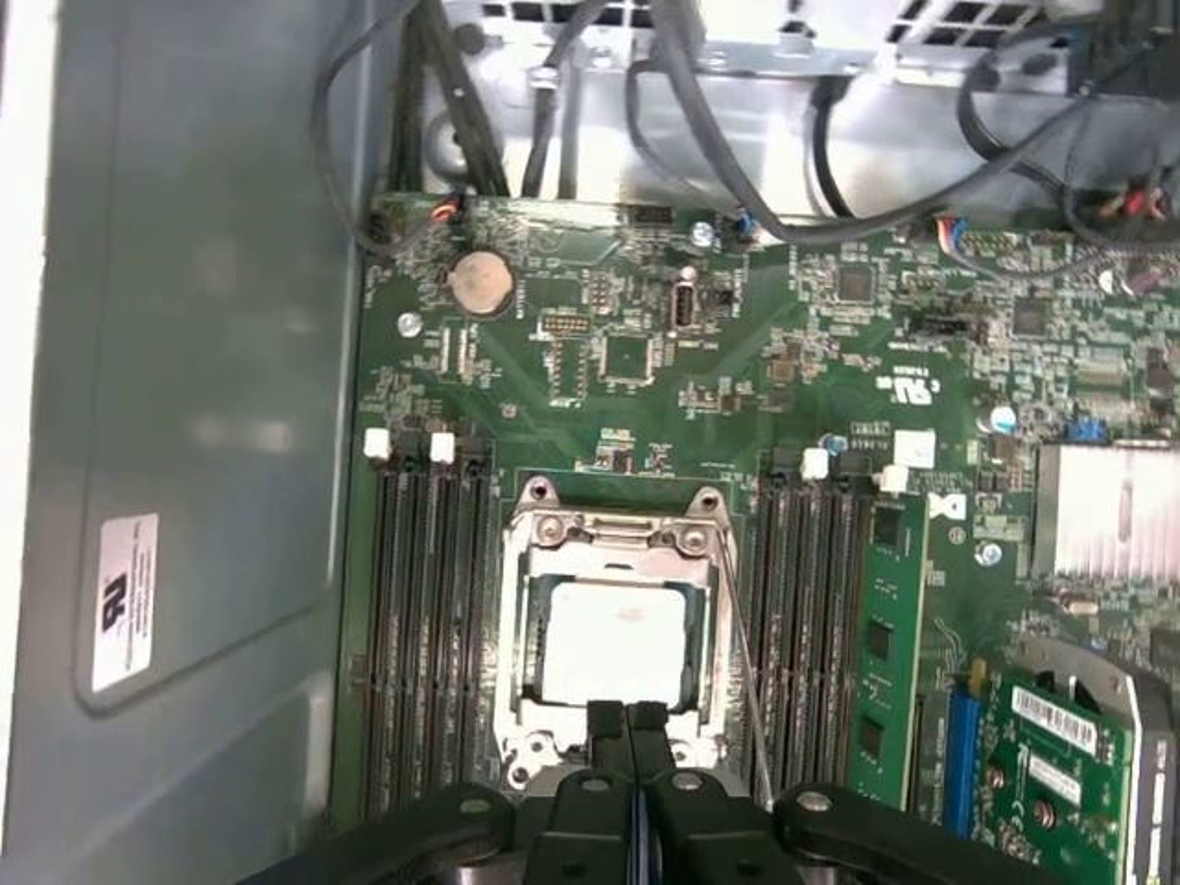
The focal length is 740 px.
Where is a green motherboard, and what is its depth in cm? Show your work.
Pixel: (867, 397)
Endpoints: (349, 508), (1069, 546)
Size in the image = √((1069 − 349)² + (546 − 508)²) = 721 px
Real size ≈ 23.0 cm
Depth = focal length × real size ÷ size in the image = 740 × 23.0 ÷ 721 = 23.6 cm
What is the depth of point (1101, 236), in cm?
22.5
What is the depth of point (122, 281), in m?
0.117
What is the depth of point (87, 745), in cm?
12.4
